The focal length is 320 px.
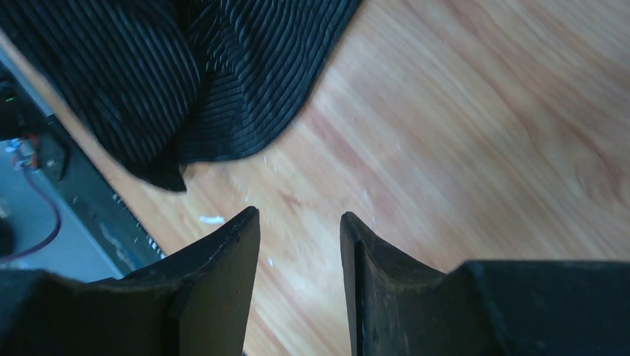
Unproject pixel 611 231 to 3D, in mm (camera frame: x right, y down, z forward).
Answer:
(146, 27, 154)

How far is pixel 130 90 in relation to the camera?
0.202 meters

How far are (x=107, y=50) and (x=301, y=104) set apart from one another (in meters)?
0.121

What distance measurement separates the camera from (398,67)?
17.6cm

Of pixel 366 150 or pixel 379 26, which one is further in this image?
pixel 366 150

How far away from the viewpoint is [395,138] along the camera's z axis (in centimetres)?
19.1

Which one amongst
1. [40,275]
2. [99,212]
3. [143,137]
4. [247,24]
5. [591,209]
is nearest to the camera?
[40,275]

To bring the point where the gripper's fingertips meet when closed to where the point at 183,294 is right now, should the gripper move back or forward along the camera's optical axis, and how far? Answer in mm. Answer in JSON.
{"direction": "back", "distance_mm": 87}

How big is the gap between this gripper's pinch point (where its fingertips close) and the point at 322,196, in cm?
8.4

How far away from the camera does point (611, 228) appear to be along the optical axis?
0.153 meters

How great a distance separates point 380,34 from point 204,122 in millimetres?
149

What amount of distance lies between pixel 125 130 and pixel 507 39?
0.736 ft

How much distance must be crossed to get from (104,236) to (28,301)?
18.61 inches

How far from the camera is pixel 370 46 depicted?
0.590ft

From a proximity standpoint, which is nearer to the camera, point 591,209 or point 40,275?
point 40,275

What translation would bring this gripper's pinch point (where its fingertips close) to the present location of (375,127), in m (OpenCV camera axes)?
(0.045, -0.048, 0.045)

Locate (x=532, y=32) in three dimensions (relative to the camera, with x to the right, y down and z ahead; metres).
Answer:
(0.100, -0.065, 0.143)

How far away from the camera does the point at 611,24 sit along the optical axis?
0.427ft

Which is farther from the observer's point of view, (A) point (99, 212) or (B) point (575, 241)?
(A) point (99, 212)

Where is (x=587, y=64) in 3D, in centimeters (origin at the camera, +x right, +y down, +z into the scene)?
(12.0, -4.9, 13.8)

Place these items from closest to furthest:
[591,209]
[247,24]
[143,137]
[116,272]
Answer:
[591,209], [247,24], [143,137], [116,272]

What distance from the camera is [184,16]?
0.217 meters

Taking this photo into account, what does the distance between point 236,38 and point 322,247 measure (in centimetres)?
16.1

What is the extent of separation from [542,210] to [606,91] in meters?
0.062

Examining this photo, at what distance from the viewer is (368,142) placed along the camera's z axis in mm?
200

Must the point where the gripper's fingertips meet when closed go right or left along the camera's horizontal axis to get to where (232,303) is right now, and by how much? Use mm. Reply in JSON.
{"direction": "left", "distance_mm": 19}

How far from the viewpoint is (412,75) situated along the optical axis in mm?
174
